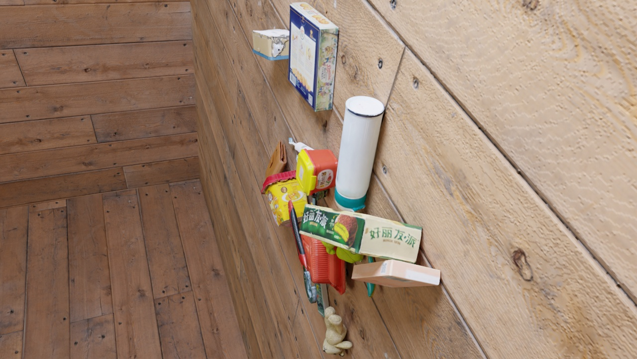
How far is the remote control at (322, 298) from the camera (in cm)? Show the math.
Opposite edges: (320, 283), (324, 316)
Real span across the line of sight ≈ 8.9 cm
Span in the image = √((324 − 320)² + (316 − 283)²) = 33 px
Focal length ≈ 460 px
Depth = focal length × real span ÷ span in the image = 460 × 8.9 ÷ 33 = 124.1 cm
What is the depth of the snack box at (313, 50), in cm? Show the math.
Opposite edges: (314, 8), (312, 108)
Real span across the line of sight ≈ 21.9 cm
Span in the image = √((314 − 312)² + (108 − 8)²) = 100 px
Depth = focal length × real span ÷ span in the image = 460 × 21.9 ÷ 100 = 100.7 cm
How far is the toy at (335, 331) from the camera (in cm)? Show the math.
Opposite edges: (332, 306), (330, 354)
Real span across the line of sight ≈ 11.6 cm
Span in the image = √((332 − 330)² + (354 − 306)²) = 48 px
Depth = focal length × real span ÷ span in the image = 460 × 11.6 ÷ 48 = 111.2 cm
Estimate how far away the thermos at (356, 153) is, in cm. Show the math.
Opposite edges: (366, 96), (349, 211)
Real span across the line of sight ≈ 21.3 cm
Span in the image = √((366 − 349)² + (211 − 96)²) = 116 px
Depth = focal length × real span ÷ span in the image = 460 × 21.3 ÷ 116 = 84.5 cm
